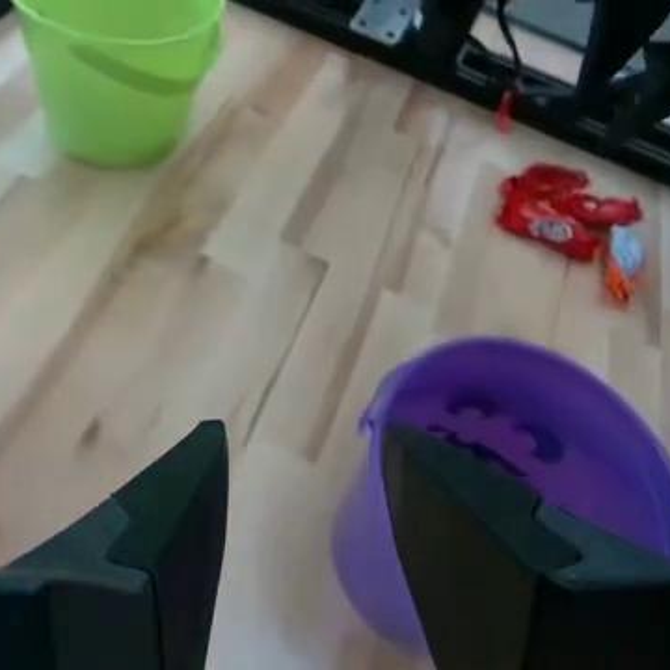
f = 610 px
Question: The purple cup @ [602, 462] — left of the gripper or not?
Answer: no

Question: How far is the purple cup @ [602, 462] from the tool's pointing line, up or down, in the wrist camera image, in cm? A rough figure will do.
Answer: down: 10 centimetres

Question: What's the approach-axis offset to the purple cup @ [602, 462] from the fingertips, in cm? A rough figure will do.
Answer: 16 centimetres

